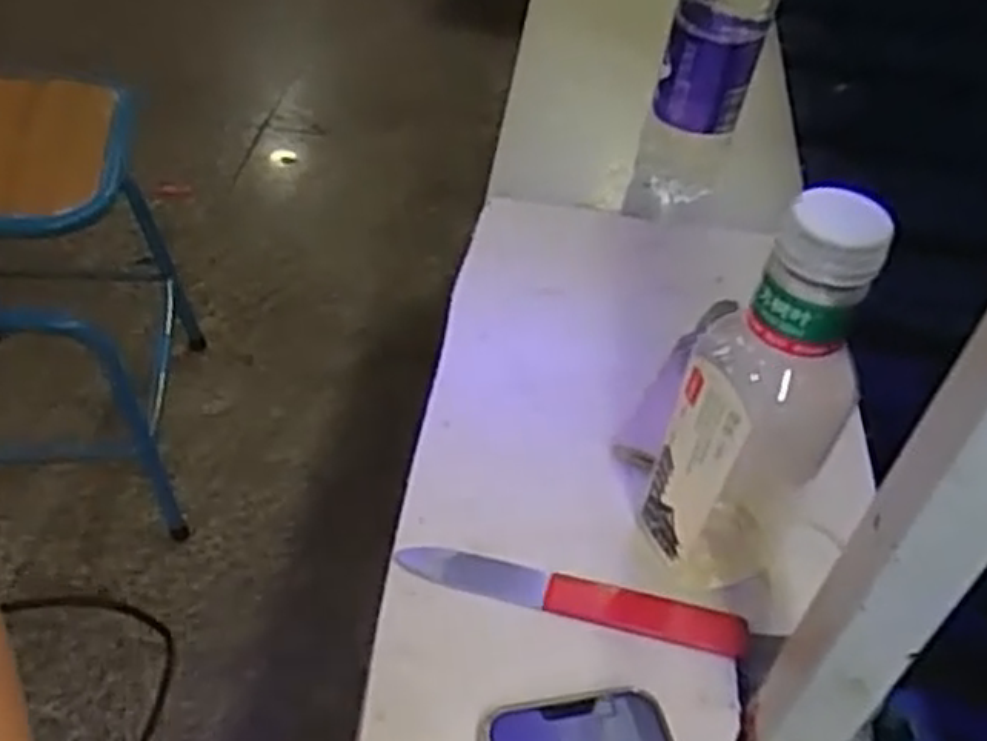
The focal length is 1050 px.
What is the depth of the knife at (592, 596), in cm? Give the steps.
Opposite edges: (396, 551), (747, 641)
Real size parallel to the image plane: about 17.7 cm
Apparent size = sqrt((747 - 396)^2 + (641 - 551)^2) = 362 px
Depth = focal length * real size / apparent size = 1050 * 17.7 / 362 = 51.3 cm
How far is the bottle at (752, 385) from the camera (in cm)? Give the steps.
Opposite edges: (875, 201), (668, 564)
Real size parallel to the image plane: about 18.9 cm
Apparent size = sqrt((875 - 668)^2 + (564 - 201)^2) = 418 px
Depth = focal length * real size / apparent size = 1050 * 18.9 / 418 = 47.5 cm
